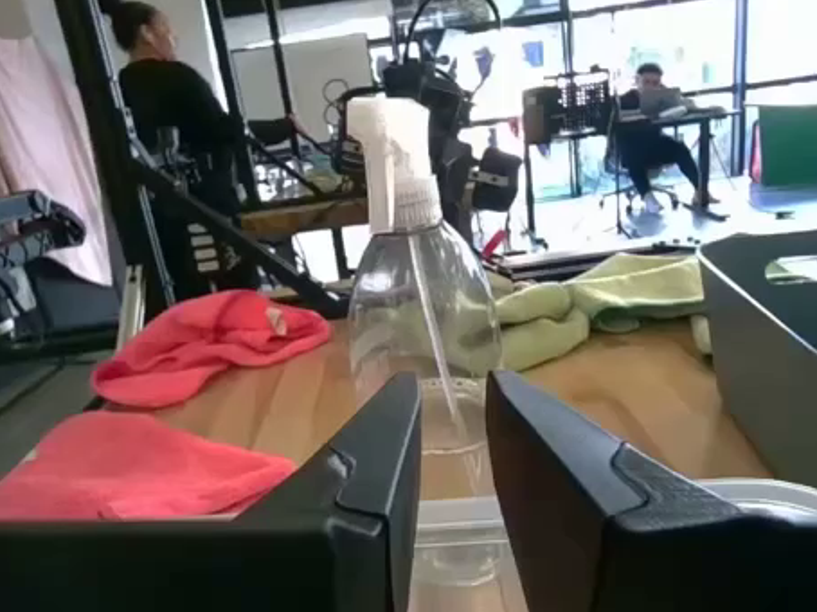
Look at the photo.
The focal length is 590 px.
* **Euclidean distance to the pink towel at [116, 468] from fingertips:** 42.4 centimeters
